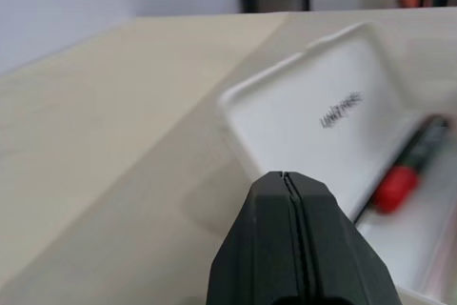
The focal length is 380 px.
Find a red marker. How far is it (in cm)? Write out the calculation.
Pixel: (403, 177)
Edges: (399, 155), (422, 171)
Apparent size = √((422 − 399)² + (171 − 155)²) = 28 px
Physical size ≈ 1.8 cm
Depth = focal length × physical size ÷ apparent size = 380 × 1.8 ÷ 28 = 24.4 cm
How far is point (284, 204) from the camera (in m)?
0.075
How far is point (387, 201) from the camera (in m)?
0.212
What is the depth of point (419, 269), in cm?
17.9
